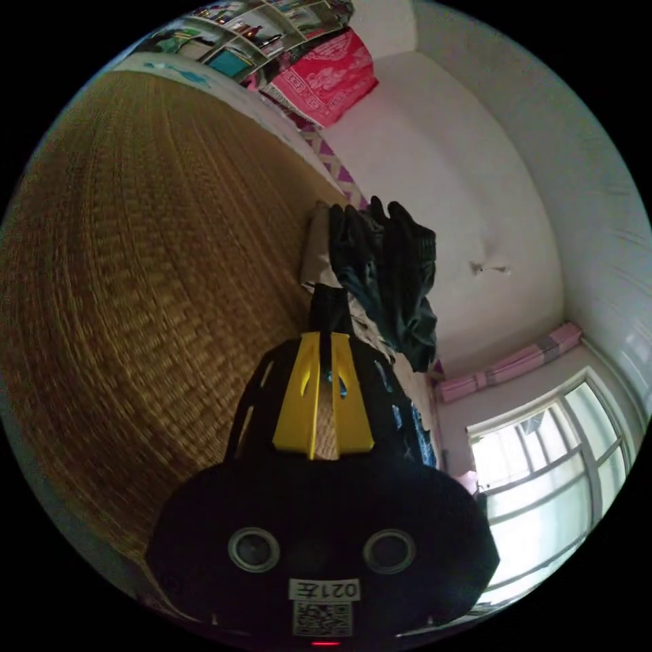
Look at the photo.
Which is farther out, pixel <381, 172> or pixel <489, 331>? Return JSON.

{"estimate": "pixel <489, 331>"}

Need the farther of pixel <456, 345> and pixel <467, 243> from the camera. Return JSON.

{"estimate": "pixel <456, 345>"}

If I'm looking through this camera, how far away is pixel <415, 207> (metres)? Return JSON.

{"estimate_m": 1.65}

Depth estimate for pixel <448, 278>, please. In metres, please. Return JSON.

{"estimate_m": 1.93}

